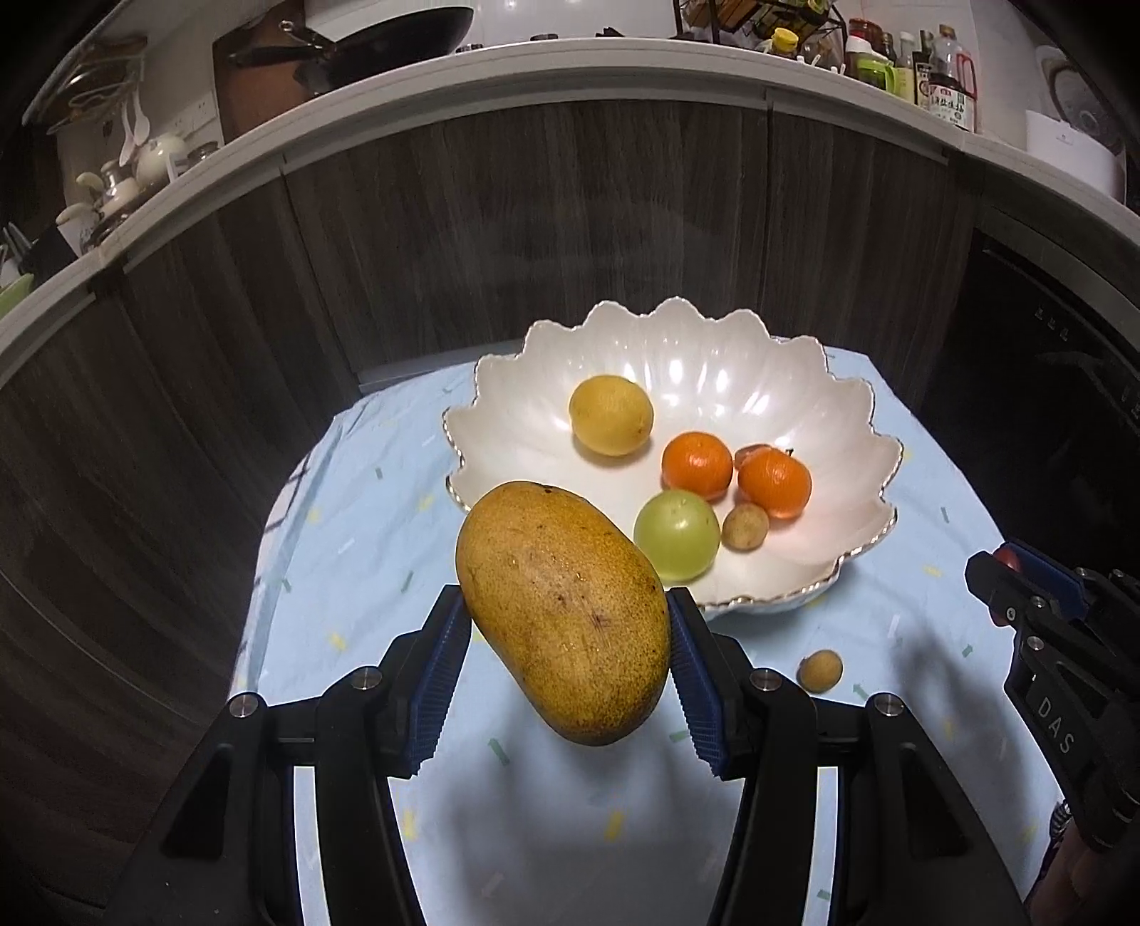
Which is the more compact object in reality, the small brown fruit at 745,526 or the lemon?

small brown fruit

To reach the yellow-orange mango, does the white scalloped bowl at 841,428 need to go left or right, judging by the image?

left

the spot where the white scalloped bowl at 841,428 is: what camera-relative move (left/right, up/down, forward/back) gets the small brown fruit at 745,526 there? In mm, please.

right 89; up 62; forward 26

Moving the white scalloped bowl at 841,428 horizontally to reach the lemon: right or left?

left

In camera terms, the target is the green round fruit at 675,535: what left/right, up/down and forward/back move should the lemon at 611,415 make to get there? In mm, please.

right 26; down 69; back 59

